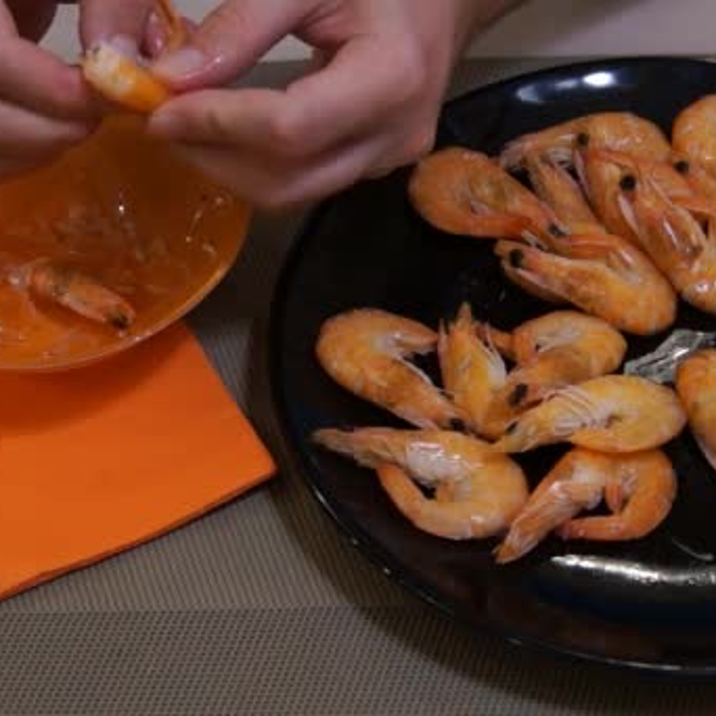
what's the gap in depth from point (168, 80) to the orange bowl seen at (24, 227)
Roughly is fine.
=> Approximately 13 cm.
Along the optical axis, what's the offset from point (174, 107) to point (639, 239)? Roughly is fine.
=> Approximately 12 cm.
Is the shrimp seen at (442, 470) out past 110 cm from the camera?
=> No.
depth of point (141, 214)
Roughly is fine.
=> Approximately 70 cm.
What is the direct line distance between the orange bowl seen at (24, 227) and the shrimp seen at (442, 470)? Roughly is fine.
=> Approximately 19 cm.
